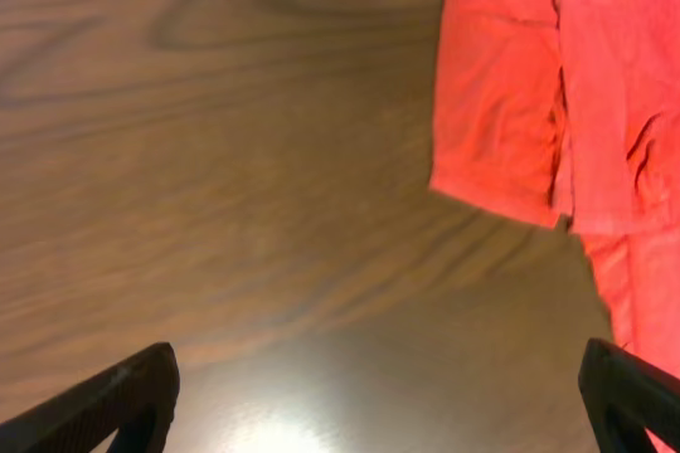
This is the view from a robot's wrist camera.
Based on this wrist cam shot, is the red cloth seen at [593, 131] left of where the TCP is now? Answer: No
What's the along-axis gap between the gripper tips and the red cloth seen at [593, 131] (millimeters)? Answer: ~273 millimeters
